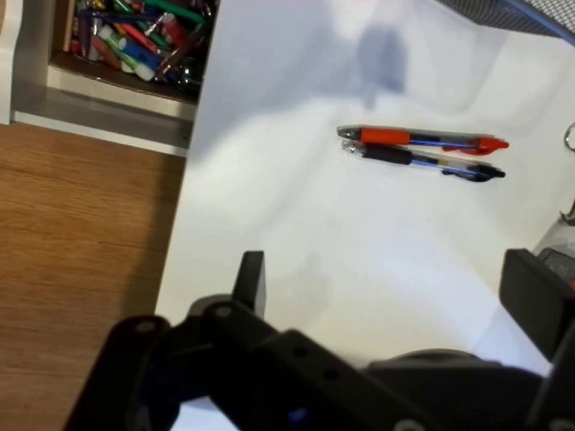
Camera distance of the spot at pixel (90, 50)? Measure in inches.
About 22.7 inches

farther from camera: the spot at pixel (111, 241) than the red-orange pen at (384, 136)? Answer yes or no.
Yes

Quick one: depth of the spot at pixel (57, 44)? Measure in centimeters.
About 55.7 centimeters

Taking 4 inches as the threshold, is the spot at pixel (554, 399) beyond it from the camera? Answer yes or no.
No

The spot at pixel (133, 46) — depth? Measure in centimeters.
About 57.2 centimeters

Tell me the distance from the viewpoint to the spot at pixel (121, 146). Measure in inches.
About 40.4 inches

